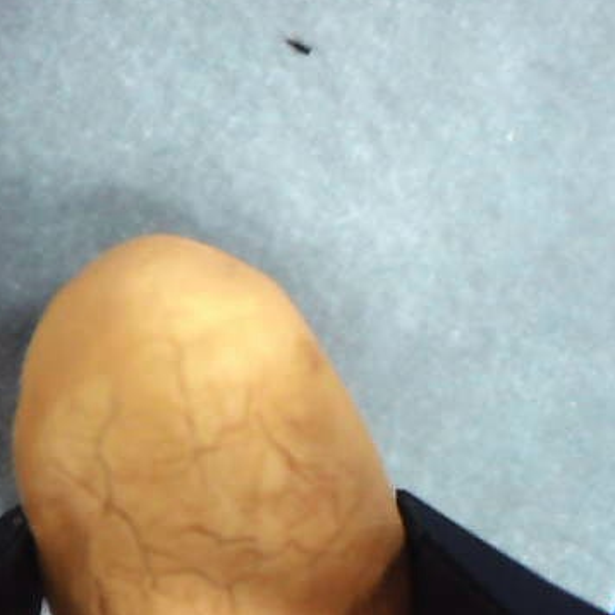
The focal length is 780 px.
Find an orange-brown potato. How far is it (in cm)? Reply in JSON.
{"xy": [208, 499], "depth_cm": 10.1}
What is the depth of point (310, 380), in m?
0.11
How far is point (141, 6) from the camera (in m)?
0.15
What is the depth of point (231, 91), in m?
0.16
